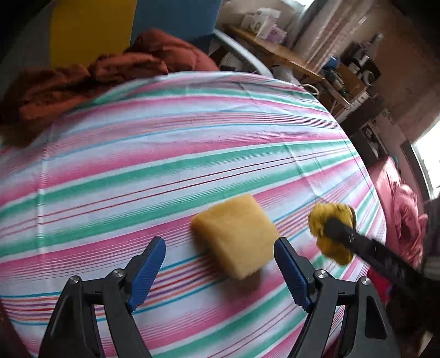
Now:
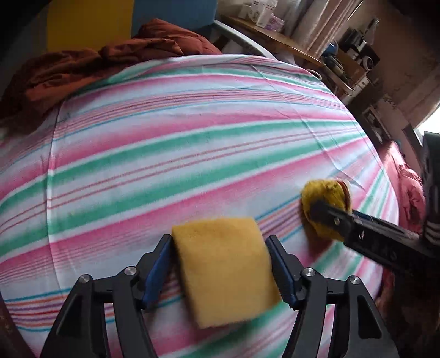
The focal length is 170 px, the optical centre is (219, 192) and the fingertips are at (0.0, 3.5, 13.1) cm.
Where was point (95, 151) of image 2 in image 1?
[80, 176]
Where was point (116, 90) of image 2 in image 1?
[101, 112]
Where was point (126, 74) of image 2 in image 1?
[112, 95]
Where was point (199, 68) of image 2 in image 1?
[184, 89]
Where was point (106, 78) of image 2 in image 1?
[92, 99]
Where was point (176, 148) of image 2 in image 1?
[150, 177]
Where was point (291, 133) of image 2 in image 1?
[269, 159]
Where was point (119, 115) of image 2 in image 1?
[102, 140]
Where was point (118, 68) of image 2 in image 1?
[106, 88]
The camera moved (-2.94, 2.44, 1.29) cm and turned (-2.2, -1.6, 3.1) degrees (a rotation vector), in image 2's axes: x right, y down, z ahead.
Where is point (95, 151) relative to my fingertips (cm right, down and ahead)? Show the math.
Same point in image 1: (80, 176)
Lens distortion: too large to triangulate
Estimated depth ≈ 12.9 cm
Right of the camera ≈ -12.0 cm
Down from the camera ≈ -4.0 cm
Offset = (right, down, depth) − fingertips = (-12.0, -4.0, 12.9) − (0.0, 3.5, 13.1) = (-12.0, -7.5, -0.2) cm
Between the fingers? no
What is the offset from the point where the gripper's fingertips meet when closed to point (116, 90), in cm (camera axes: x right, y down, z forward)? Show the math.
Same point in image 1: (101, 112)
Lens distortion: too large to triangulate
Estimated depth ≈ 16.3 cm
Right of the camera ≈ -13.5 cm
Down from the camera ≈ -13.4 cm
Offset = (right, down, depth) − fingertips = (-13.5, -13.4, 16.3) − (0.0, 3.5, 13.1) = (-13.5, -16.9, 3.2) cm
Between the fingers? no
